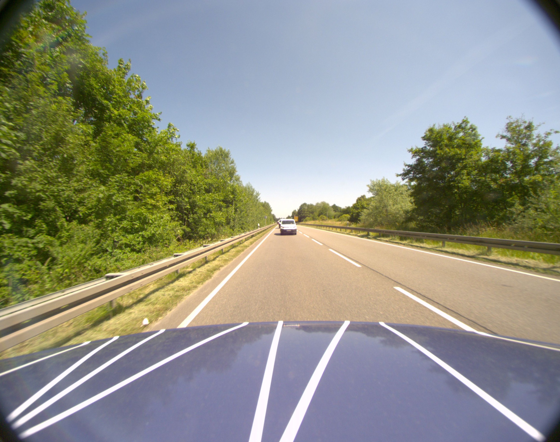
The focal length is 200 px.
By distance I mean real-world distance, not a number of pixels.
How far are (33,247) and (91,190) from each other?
2900mm

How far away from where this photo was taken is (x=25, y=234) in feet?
16.6

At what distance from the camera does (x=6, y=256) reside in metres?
4.30

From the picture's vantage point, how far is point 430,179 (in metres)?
13.9

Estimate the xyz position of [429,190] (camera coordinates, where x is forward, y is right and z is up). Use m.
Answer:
(15.33, 11.57, 2.56)

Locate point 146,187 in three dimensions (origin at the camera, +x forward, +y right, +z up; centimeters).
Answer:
(1147, -784, 205)

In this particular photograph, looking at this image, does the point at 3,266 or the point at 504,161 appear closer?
the point at 3,266

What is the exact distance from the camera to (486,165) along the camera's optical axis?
1236 cm

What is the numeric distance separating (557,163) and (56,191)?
1831 centimetres

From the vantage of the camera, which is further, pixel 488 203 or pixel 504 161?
pixel 504 161

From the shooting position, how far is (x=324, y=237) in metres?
17.9

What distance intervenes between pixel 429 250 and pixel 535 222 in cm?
591

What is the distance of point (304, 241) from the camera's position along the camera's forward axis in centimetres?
1492

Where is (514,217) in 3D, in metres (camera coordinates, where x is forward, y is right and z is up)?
(9.87, 11.70, 0.27)

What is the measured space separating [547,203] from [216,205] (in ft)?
68.3

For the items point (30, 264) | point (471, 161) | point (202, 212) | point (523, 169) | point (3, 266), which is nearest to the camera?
point (3, 266)

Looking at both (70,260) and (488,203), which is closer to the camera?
(70,260)

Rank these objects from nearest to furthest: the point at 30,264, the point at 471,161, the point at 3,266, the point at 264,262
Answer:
1. the point at 3,266
2. the point at 30,264
3. the point at 264,262
4. the point at 471,161

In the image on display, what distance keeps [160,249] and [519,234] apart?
17407 mm

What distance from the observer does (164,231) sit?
8.52 meters

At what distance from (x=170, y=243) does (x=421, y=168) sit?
18017mm

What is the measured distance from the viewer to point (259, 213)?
111 ft

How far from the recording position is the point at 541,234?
9.44m
